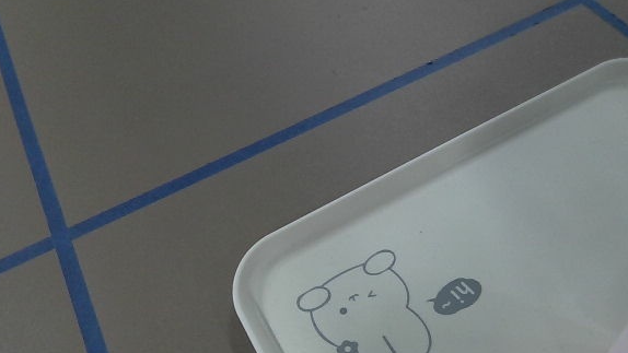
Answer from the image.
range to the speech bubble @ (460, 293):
26.7 cm
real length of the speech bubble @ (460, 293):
2.8 cm
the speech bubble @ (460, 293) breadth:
1.5 cm
